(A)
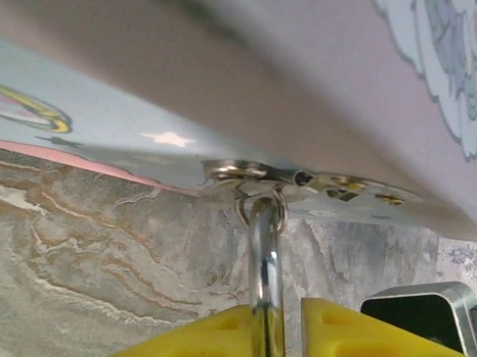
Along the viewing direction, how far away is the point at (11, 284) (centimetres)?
8.7
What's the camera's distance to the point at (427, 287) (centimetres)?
15.6
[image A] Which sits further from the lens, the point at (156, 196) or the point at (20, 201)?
point at (156, 196)
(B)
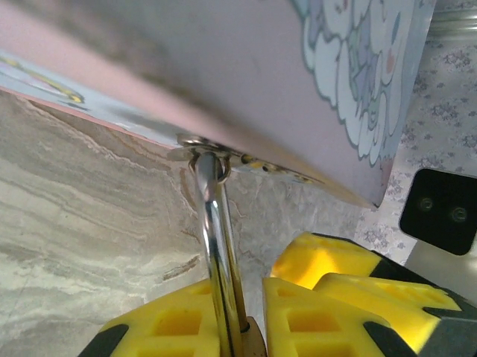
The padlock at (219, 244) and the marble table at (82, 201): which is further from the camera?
marble table
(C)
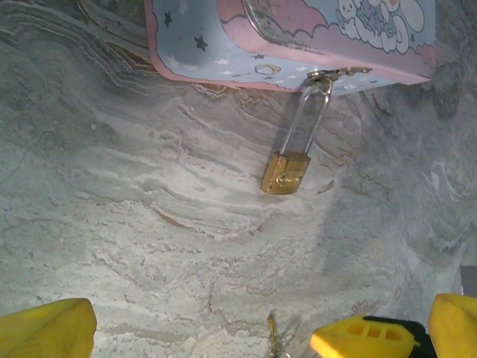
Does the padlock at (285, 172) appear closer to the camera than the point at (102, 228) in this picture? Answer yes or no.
no
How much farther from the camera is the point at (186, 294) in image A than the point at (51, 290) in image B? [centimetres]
4.0
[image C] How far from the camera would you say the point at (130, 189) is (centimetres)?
16.2
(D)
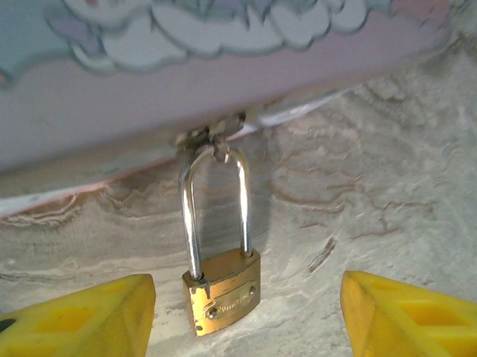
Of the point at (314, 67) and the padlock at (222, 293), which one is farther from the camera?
padlock at (222, 293)
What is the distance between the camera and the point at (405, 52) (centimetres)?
8.2
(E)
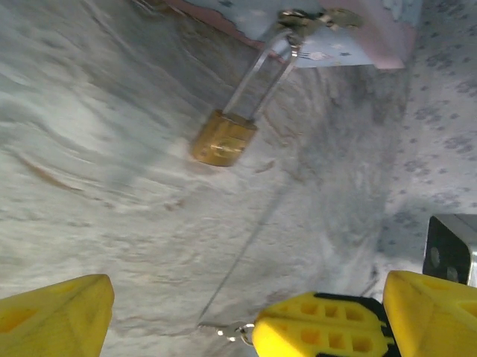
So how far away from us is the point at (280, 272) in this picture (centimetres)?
25.8
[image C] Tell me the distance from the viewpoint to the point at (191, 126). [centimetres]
18.4
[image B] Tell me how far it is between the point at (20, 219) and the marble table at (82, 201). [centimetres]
1.7
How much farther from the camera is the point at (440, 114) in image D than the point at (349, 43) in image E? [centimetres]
8.3
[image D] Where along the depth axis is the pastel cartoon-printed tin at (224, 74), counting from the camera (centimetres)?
5.3
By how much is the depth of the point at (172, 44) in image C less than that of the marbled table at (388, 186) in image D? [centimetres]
3.3
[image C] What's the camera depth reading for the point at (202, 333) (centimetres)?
18.7
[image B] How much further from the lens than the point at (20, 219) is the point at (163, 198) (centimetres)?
4.3
